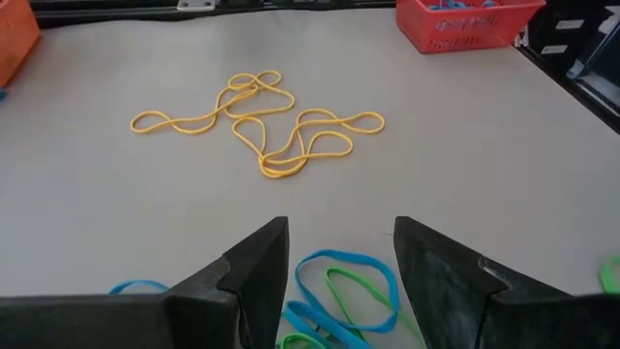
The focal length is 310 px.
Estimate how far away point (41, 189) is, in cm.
24.2
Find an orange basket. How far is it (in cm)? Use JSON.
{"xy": [20, 32], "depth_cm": 36.1}
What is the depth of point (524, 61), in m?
0.390
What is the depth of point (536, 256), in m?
0.213
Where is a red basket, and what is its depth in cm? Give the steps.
Position in the image: (455, 29)
Edge pixels: (398, 26), (524, 26)
Size in pixels = 524 - 398 = 126 px
True size: about 15.4 cm
Distance = focal length * true size / size in pixels = 310 * 15.4 / 126 = 37.9 cm
